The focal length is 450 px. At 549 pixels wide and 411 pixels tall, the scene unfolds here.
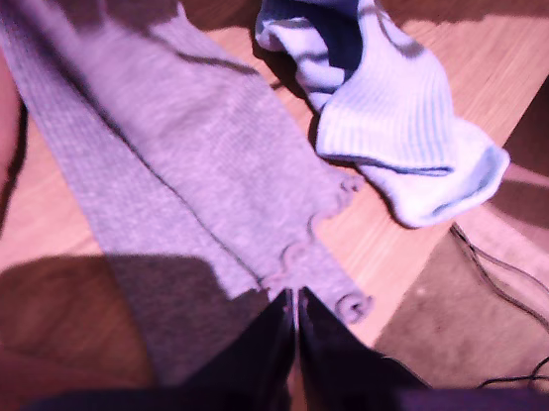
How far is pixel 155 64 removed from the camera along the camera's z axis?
20.3 centimetres

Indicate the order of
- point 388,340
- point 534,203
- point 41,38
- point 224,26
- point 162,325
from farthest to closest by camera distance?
point 534,203, point 388,340, point 224,26, point 41,38, point 162,325

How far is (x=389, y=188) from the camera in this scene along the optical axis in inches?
8.33

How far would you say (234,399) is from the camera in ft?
0.21

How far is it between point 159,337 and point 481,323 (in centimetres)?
104.4

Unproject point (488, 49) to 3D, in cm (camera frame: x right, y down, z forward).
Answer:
(13.5, -9.9, 28.2)

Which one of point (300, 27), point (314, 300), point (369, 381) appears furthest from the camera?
point (300, 27)

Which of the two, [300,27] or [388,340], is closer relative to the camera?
[300,27]

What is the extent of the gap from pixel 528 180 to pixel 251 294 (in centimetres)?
130.7

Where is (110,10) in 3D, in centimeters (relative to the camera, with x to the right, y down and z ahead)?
(-7.5, -9.0, 20.8)

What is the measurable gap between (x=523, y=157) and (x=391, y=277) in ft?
4.24

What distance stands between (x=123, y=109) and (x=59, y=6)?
5.5 cm

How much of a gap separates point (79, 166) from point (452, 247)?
1070mm

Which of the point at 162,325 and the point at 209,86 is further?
the point at 209,86

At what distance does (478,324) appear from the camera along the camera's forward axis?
104.0 centimetres

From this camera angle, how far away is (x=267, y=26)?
0.713 ft

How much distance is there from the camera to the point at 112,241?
0.593 feet

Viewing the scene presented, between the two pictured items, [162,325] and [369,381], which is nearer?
[369,381]

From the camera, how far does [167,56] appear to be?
206 millimetres

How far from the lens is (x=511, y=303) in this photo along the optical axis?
3.553 feet

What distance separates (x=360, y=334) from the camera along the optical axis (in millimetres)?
188

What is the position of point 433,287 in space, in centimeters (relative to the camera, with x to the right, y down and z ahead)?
(37.5, 19.4, 105.5)

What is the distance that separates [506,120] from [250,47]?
0.502 feet
